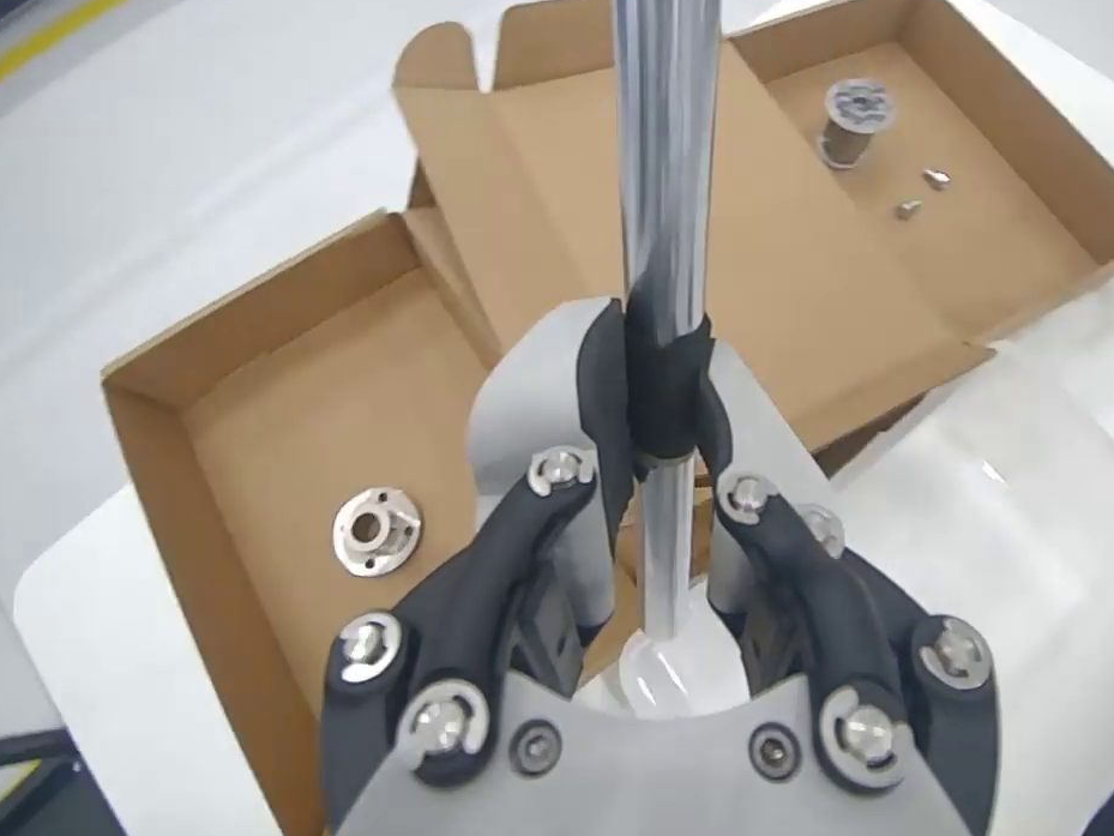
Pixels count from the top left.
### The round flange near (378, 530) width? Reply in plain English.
About 6.0 cm across.

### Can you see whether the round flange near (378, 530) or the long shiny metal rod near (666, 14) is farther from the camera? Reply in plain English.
The round flange is the farther one.

